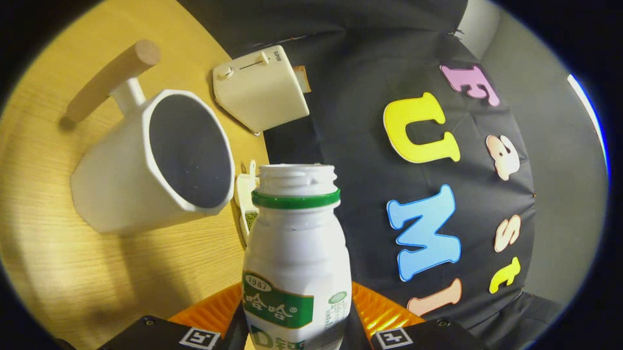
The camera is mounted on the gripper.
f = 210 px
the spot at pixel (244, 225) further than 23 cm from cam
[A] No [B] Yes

B

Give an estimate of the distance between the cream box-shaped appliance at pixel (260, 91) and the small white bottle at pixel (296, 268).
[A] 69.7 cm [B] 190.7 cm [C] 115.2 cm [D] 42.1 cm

D

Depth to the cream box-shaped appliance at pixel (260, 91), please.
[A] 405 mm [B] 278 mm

A

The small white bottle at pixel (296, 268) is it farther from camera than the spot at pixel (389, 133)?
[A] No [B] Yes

A

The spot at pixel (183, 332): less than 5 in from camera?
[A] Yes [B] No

A

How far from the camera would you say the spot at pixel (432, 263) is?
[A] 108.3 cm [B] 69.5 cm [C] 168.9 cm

B

